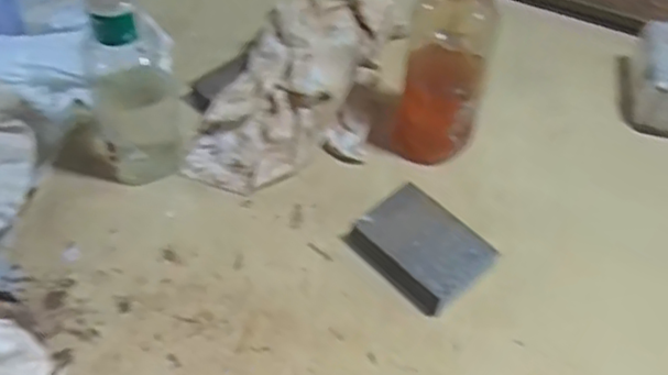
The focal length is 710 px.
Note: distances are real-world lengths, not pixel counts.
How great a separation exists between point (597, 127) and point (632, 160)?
0.04 m

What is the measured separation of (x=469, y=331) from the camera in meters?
0.54

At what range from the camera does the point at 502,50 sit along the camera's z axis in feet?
2.43

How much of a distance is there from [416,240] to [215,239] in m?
0.17

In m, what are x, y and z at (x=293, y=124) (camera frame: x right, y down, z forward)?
(-0.036, -0.056, 0.633)

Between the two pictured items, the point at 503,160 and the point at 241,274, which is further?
the point at 503,160

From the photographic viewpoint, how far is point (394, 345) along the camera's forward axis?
0.53 meters

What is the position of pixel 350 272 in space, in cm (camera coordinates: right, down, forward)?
(1.3, 6.7, 56.7)

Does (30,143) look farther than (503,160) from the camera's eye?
No

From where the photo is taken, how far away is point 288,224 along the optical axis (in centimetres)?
59.4

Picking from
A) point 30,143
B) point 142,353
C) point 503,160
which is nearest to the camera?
point 142,353

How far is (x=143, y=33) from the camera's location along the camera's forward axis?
525mm

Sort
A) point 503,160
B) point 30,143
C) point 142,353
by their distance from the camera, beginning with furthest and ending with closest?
point 503,160 > point 30,143 > point 142,353

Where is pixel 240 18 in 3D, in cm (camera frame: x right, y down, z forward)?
(-10.2, -18.5, 77.0)

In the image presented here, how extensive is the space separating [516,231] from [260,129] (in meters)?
0.24

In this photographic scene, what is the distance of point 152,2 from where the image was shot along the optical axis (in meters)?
0.76

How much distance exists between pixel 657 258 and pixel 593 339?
10.5 centimetres

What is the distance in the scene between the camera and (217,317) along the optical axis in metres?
0.54

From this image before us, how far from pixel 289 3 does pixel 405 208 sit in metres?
0.23

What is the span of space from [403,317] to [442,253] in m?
0.06

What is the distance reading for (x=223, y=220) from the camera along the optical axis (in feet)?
1.95

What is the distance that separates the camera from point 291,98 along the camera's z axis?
2.067ft
